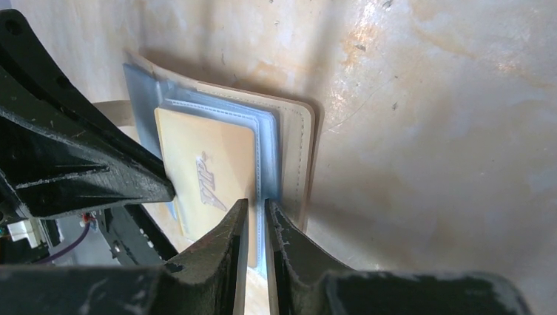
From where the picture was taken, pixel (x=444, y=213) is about 0.099m away.
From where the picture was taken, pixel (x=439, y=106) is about 0.092m away.
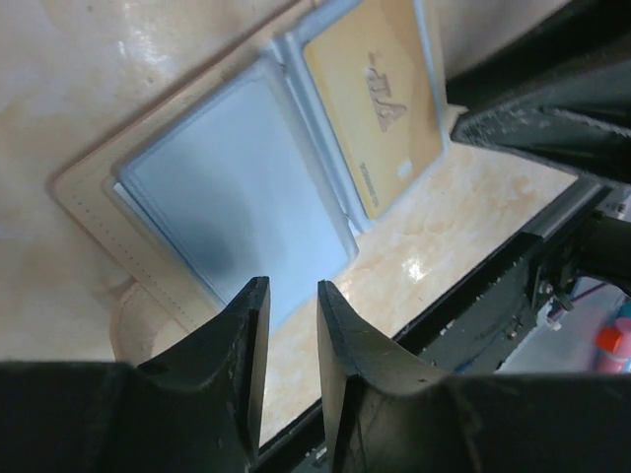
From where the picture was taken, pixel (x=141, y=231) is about 0.132m away.
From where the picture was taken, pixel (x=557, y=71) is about 0.171m away.
